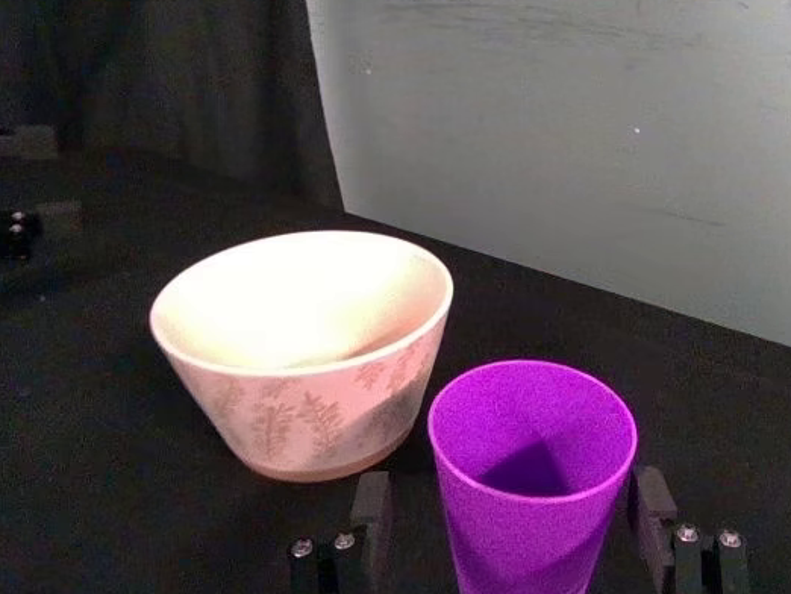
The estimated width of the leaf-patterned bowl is 12.6 cm.
